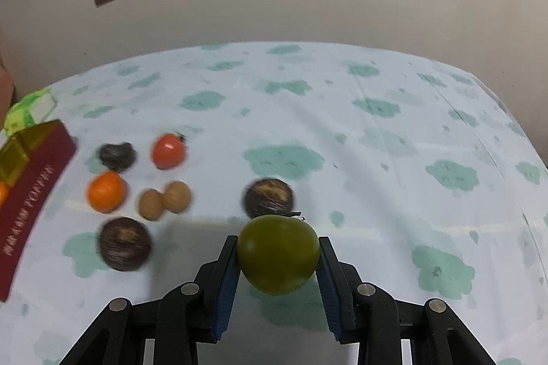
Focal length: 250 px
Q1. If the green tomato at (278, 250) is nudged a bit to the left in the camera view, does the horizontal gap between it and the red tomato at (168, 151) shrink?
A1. yes

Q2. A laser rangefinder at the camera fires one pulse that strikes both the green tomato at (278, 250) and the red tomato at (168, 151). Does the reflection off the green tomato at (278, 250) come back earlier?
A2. yes

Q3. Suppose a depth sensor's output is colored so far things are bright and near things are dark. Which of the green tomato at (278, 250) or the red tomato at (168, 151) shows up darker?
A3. the green tomato

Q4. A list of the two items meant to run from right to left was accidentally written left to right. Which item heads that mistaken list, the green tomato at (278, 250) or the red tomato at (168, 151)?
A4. the red tomato

